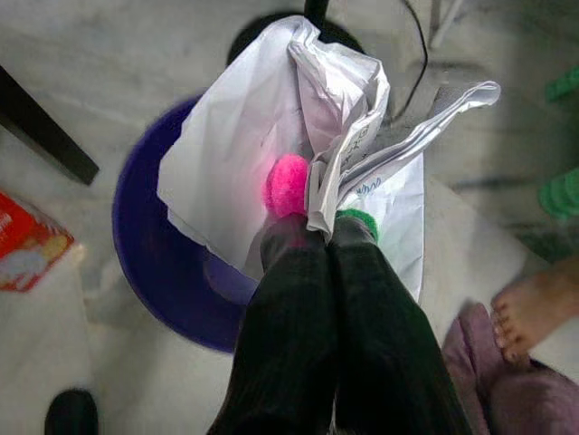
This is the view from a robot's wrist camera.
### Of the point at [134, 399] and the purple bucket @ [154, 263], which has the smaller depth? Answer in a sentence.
The purple bucket @ [154, 263] is closer.

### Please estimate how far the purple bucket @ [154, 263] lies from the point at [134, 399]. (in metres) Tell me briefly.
Looks like 0.320m.

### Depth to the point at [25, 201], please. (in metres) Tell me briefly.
About 0.591m from the camera.

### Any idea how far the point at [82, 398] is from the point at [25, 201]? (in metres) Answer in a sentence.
It's about 0.319m.

